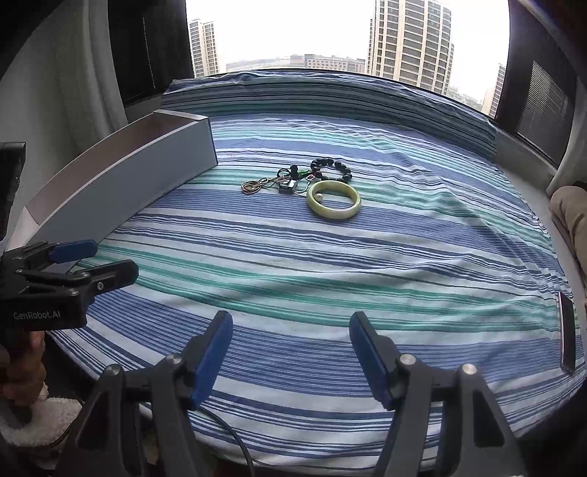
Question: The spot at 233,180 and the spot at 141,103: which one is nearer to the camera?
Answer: The spot at 233,180 is closer to the camera.

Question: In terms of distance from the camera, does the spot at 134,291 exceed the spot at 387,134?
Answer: no

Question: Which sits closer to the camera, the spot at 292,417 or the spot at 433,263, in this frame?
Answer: Pretty sure it's the spot at 292,417.

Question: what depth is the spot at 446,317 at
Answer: Its depth is about 19.8 centimeters.

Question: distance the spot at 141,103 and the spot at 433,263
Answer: roughly 107.5 centimeters

